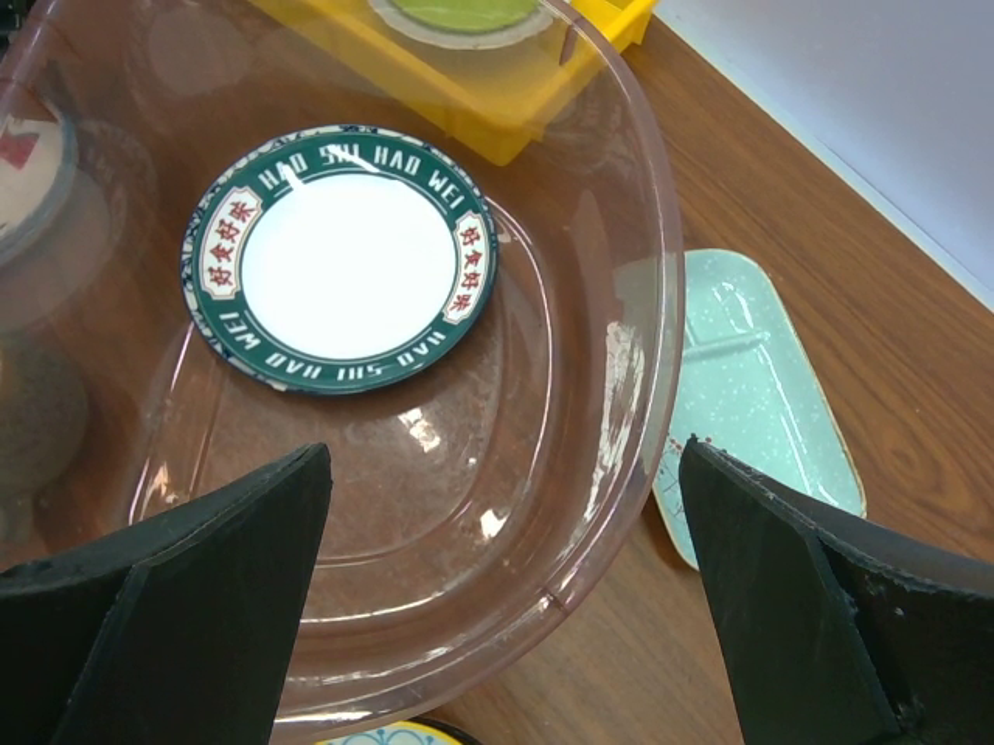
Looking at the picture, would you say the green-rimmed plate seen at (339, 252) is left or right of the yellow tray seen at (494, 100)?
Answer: left
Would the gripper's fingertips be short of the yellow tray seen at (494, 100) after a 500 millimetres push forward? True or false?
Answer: False
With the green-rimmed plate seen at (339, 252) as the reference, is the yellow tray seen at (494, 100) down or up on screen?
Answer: up
